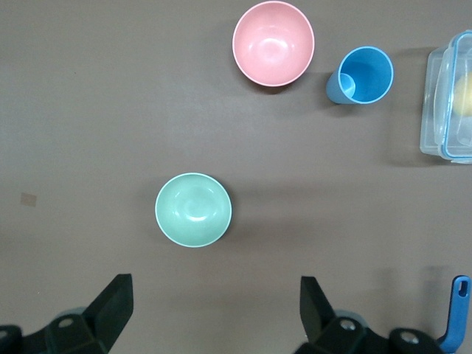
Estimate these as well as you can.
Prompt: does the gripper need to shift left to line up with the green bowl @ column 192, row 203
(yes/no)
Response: Yes

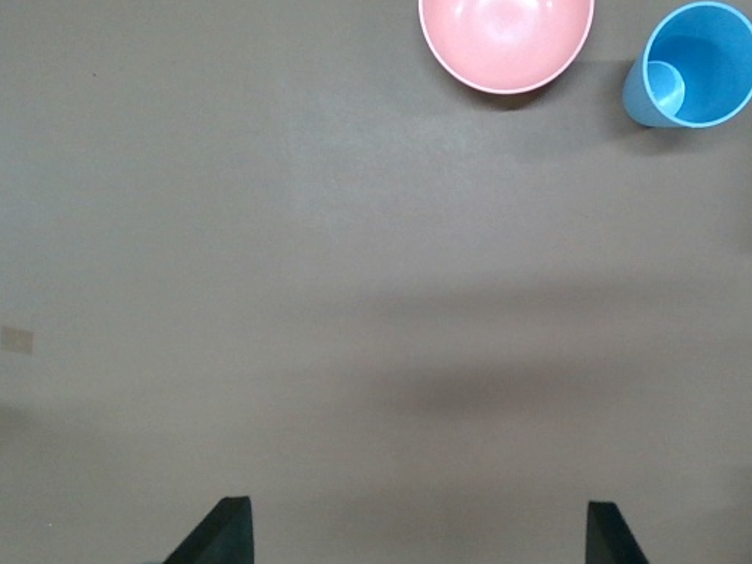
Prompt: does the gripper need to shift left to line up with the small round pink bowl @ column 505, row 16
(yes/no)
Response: No

